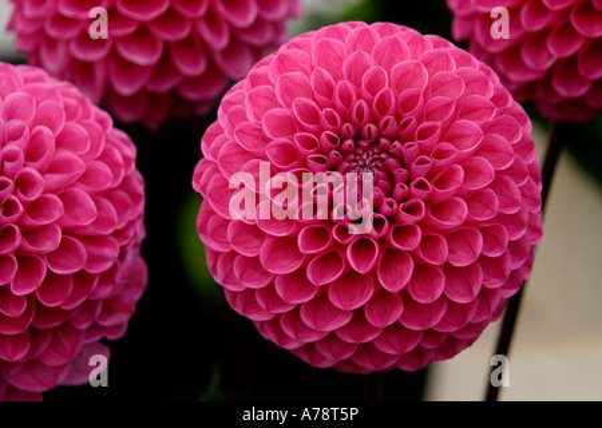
### Estimate the distance that separates the point at (356, 349) and the blurred stem at pixel (515, 298). [m]
0.080m

### Would you say the point at (276, 79) lies more than 0.74m from where the camera is?
no

### distance from camera to the blurred stem in m?
0.361m

